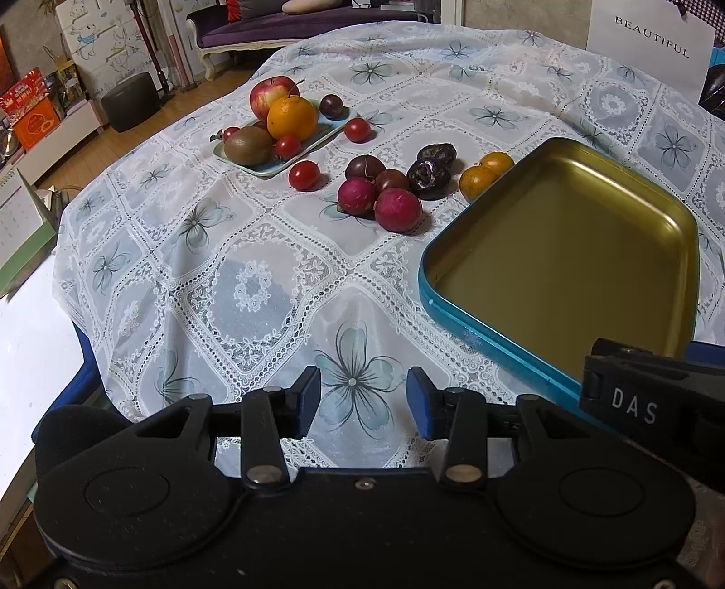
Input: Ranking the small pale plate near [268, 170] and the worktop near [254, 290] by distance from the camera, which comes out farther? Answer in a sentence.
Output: The farther one is the small pale plate.
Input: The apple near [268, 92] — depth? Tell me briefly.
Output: Looks like 16.0 inches.
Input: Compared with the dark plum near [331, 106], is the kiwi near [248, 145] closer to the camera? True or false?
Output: True.
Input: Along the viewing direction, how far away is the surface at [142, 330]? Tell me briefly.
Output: 11.8 inches.
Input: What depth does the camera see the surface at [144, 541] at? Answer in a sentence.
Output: The camera is 1.4 inches from the surface at [144, 541].
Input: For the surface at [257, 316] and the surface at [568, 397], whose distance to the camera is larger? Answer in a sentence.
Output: The surface at [257, 316] lies farther out.
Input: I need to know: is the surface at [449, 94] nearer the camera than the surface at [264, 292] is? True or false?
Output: False.
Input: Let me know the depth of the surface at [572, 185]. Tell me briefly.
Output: 12.8 inches or so.
